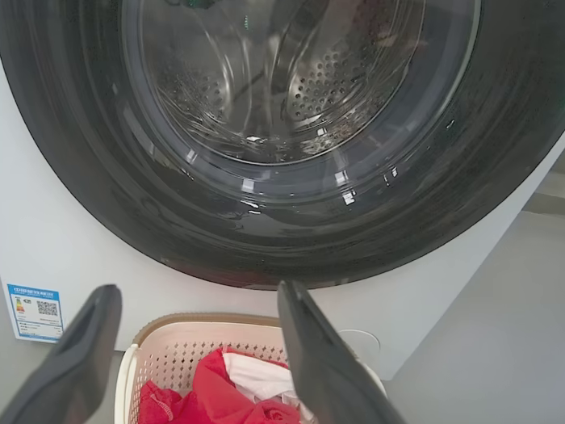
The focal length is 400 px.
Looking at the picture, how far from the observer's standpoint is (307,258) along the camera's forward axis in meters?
0.463

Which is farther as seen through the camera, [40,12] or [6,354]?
[6,354]

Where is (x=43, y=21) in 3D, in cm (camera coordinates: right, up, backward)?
(-18.6, 15.1, -29.1)

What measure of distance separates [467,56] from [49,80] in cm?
37.3

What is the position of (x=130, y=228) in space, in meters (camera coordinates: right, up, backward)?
(-0.162, -0.017, -0.402)

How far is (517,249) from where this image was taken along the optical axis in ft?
4.361

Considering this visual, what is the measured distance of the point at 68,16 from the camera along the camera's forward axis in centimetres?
30.1

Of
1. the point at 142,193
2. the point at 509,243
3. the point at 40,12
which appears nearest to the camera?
the point at 40,12

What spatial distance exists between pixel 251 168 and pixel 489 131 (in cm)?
23.5

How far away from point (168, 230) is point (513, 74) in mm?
357

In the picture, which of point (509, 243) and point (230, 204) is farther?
point (509, 243)

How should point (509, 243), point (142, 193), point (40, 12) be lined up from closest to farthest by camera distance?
point (40, 12) < point (142, 193) < point (509, 243)

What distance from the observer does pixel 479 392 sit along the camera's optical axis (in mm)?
772

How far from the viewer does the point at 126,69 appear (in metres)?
0.351

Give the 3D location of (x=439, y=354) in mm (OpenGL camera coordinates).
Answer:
(312, -286, -818)

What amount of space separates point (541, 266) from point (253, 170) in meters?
1.190

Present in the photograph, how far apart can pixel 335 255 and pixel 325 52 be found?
214 mm

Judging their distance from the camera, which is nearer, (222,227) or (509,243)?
(222,227)

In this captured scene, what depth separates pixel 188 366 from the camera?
1.669ft

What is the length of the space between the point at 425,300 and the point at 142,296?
36.6cm

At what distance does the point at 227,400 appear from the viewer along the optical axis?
0.427 metres

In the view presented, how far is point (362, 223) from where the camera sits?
1.515 ft

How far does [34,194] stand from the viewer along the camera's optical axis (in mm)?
381
